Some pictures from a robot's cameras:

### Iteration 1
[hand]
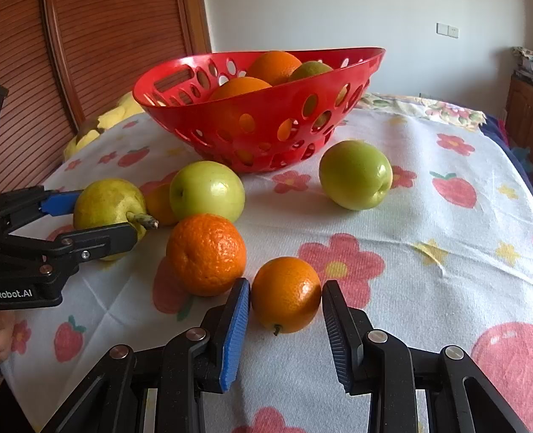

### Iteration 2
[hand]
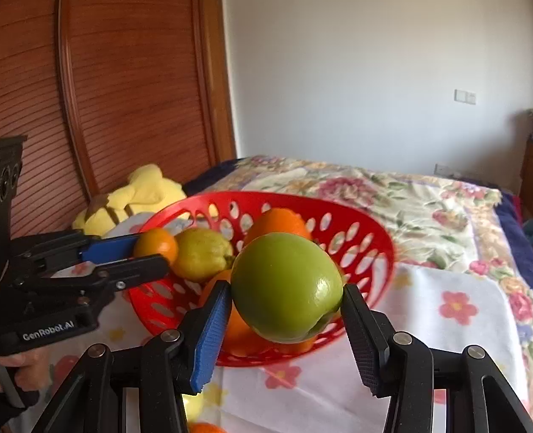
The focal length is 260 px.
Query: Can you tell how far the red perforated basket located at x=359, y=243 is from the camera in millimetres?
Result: 250
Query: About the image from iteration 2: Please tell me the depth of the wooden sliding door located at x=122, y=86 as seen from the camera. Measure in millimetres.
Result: 783
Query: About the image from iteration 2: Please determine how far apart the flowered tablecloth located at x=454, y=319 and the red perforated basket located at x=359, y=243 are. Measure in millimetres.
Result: 147
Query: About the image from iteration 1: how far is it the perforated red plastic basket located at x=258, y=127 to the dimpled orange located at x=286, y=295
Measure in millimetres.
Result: 112
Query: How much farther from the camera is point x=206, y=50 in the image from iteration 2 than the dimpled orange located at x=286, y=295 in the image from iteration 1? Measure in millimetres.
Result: 991
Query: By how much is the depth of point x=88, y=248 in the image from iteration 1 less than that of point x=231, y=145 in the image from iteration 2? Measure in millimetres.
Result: 2253
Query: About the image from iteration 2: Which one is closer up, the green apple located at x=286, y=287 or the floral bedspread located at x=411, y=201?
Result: green apple
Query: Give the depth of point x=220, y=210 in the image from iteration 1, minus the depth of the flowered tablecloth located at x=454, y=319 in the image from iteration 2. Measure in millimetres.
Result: -60
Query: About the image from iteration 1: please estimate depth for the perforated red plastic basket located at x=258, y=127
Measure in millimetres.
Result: 169
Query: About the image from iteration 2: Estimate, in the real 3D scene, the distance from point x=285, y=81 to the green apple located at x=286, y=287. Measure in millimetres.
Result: 2136
